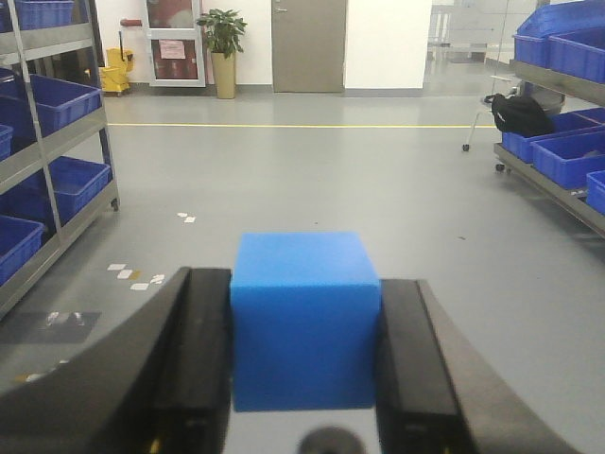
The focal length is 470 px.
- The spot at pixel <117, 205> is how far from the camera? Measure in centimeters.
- approx. 258.9 cm
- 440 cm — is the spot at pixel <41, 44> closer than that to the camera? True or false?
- true
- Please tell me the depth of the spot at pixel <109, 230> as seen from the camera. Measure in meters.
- approx. 2.376 m
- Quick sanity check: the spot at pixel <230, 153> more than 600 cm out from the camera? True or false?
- false
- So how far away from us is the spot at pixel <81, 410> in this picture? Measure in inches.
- approx. 2.5 in
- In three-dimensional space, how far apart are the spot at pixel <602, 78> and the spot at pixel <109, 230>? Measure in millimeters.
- approx. 2391 mm
